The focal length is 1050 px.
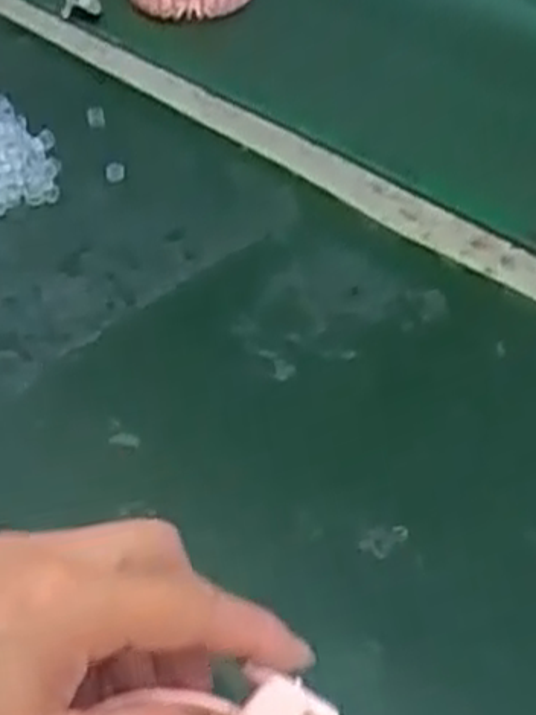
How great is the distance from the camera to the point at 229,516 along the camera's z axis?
410 mm

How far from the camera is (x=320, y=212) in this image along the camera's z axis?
0.558m

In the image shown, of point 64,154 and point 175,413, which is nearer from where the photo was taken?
point 175,413

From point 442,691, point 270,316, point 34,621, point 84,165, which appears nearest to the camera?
point 34,621

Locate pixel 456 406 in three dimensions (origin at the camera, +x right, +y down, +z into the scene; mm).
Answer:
(76, 21, 448)

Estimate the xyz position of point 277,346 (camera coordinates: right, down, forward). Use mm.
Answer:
(4, -4, 474)

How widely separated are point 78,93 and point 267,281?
197 millimetres

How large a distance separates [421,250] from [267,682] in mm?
289

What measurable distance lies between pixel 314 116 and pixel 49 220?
33.5 cm

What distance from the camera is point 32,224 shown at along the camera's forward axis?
53.6 centimetres

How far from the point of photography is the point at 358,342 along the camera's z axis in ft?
1.568

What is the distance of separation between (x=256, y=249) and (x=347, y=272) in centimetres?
4.4

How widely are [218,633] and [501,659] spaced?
132 mm

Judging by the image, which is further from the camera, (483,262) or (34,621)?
(483,262)

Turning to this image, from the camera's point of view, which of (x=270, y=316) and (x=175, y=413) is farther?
(x=270, y=316)

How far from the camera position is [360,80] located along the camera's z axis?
805 millimetres

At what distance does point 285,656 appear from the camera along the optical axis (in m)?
0.289

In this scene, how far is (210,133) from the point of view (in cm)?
60.2

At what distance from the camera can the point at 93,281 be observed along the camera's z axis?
0.500 m

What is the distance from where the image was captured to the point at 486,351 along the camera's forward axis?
0.476 meters

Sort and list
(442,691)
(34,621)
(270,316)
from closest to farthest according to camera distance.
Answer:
(34,621), (442,691), (270,316)

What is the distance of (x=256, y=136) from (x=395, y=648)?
1.056ft

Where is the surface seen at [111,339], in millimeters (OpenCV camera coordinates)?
(-69, -8, 470)
